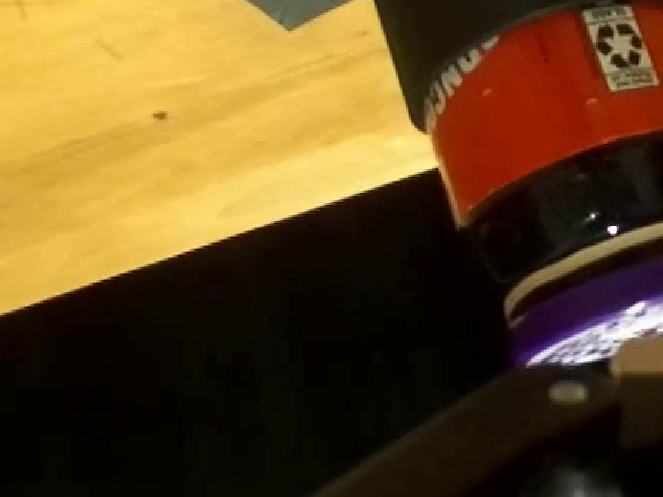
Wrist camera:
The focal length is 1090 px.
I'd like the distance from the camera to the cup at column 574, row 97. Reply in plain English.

I'd say 9.0 in.

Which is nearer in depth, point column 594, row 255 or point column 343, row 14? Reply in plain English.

Point column 594, row 255 is the nearer one.

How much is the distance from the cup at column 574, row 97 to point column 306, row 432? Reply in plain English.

Just about 24.7 in.

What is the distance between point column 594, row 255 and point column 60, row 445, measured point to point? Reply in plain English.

Around 27.8 in.

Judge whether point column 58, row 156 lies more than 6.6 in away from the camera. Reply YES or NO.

YES

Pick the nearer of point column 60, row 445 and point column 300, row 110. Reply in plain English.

Point column 300, row 110 sits closer.

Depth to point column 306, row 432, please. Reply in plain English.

That's 32.7 in.

